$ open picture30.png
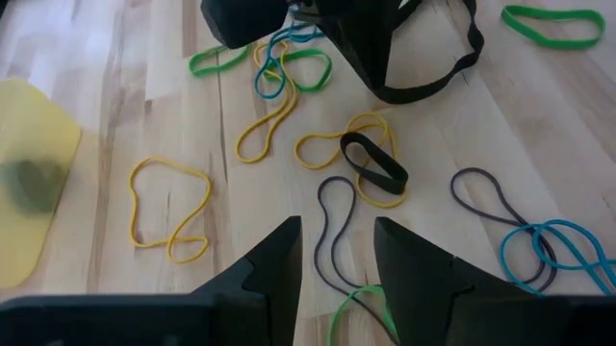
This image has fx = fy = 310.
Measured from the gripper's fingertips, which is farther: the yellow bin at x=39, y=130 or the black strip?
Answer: The yellow bin
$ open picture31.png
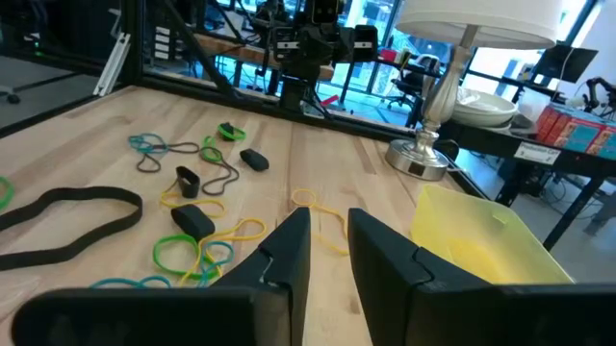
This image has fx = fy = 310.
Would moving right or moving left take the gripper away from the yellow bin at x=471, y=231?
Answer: Left
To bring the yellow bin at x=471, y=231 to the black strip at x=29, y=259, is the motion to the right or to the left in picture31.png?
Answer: Left
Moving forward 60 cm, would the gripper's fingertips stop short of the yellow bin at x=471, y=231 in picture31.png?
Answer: No
